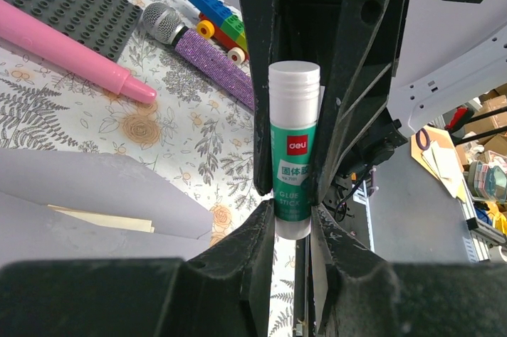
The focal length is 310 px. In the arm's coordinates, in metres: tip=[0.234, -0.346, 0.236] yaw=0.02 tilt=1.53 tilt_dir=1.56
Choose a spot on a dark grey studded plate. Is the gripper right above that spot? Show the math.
Dark grey studded plate: pixel (95, 18)
Going straight down, the gripper lands at: (292, 208)
Offset right in the image ≈ -0.173 m
Offset up in the image ≈ 0.312 m
Image right, in the arm's axes = (cos(yaw), sin(yaw)) = (cos(0.02), sin(0.02)) = (1.000, 0.020)
Image up, in the arm's axes = (-sin(yaw), cos(yaw)) = (-0.020, 1.000)
Move = offset right * image right + offset up * image up = -0.173 * (1.000, 0.020) + 0.312 * (-0.020, 1.000) = (-0.179, 0.309) m
New position = tip + move = (0.234, -0.346) + (-0.179, 0.309) = (0.055, -0.037) m
Length of the move = sqrt((-0.179)^2 + 0.309^2) = 0.357 m
Lined up (within 0.02 m)? 0.357 >= 0.02, so no
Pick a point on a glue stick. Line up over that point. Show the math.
Glue stick: pixel (294, 75)
Going straight down, the gripper lands at: (292, 208)
Offset right in the image ≈ -0.036 m
Offset up in the image ≈ 0.017 m
Image right, in the arm's axes = (cos(yaw), sin(yaw)) = (cos(0.02), sin(0.02)) = (1.000, 0.020)
Image up, in the arm's axes = (-sin(yaw), cos(yaw)) = (-0.020, 1.000)
Move = offset right * image right + offset up * image up = -0.036 * (1.000, 0.020) + 0.017 * (-0.020, 1.000) = (-0.036, 0.016) m
New position = tip + move = (0.234, -0.346) + (-0.036, 0.016) = (0.198, -0.330) m
Length of the move = sqrt((-0.036)^2 + 0.016^2) = 0.039 m
Lined up already (within 0.02 m)? 0.039 >= 0.02, so no
